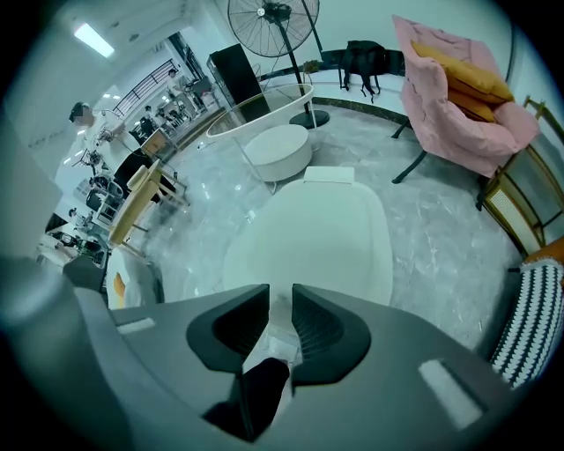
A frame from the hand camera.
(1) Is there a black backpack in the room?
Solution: Yes, a black backpack is resting near the wall at the back.
(2) I need the actual distance from pixel (212, 151) to the spot at (322, 233), not the on-screen one.
Solution: 1963 mm
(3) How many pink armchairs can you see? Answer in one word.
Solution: One
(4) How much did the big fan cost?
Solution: Can't tell from the photo.
